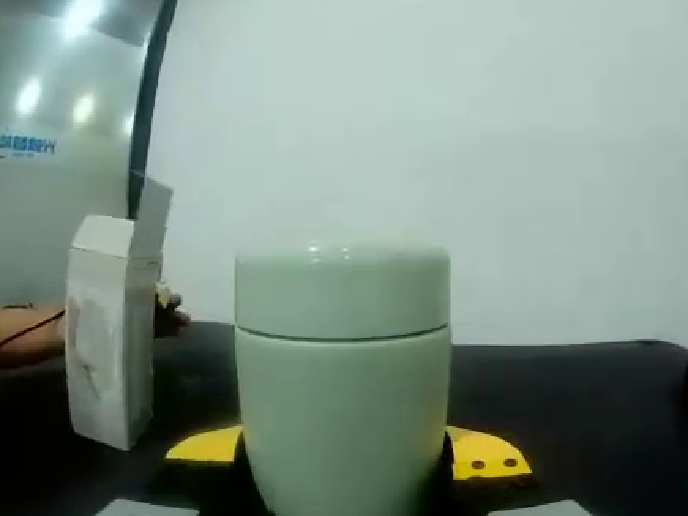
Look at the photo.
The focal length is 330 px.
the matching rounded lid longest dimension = 50 mm
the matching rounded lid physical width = 18 mm
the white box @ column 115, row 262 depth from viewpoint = 204 mm
